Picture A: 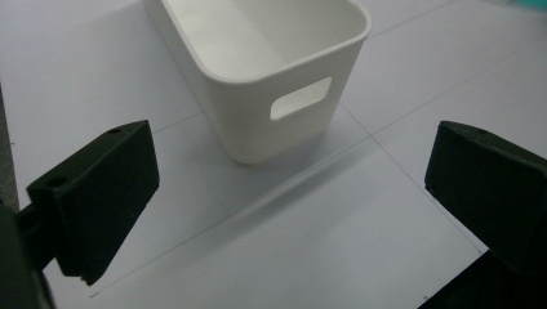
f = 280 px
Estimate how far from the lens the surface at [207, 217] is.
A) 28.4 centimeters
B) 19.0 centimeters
B
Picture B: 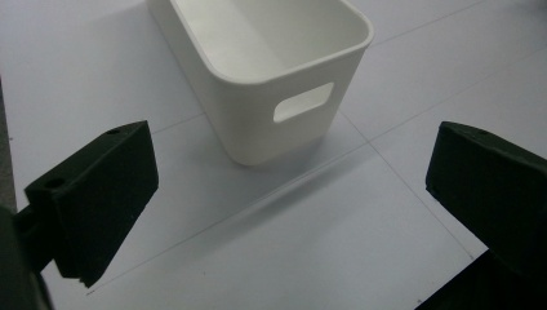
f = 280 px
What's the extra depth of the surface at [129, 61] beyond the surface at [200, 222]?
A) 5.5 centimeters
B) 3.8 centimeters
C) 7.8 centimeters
C
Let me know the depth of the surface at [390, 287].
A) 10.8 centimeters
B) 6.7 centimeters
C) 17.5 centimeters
C
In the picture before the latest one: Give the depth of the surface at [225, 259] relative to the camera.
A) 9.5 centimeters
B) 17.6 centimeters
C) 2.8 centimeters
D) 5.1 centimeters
B
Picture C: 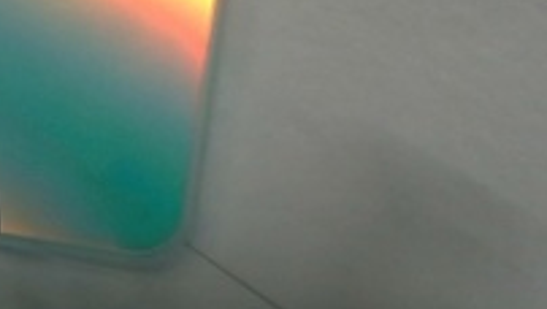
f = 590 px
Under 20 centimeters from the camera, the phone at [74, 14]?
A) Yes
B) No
A
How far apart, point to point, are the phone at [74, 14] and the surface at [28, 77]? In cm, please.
1.8 centimeters
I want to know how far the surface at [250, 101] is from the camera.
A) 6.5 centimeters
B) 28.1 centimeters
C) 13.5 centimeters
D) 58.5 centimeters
C
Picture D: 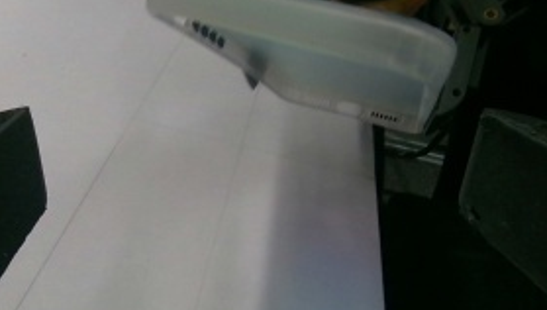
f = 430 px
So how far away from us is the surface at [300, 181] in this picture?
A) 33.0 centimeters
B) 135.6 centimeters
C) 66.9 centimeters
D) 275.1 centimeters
A
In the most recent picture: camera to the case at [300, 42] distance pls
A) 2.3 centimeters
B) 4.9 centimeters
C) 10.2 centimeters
C
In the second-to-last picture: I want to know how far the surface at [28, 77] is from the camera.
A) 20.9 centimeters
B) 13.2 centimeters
B
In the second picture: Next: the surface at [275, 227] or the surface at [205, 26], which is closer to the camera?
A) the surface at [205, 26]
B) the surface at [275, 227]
B
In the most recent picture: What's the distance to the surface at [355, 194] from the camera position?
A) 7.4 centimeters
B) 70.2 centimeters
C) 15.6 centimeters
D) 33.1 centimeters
D
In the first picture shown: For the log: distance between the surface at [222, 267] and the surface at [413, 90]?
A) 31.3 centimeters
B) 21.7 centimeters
B
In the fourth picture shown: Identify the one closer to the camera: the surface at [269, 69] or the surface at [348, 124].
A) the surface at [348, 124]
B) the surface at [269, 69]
B
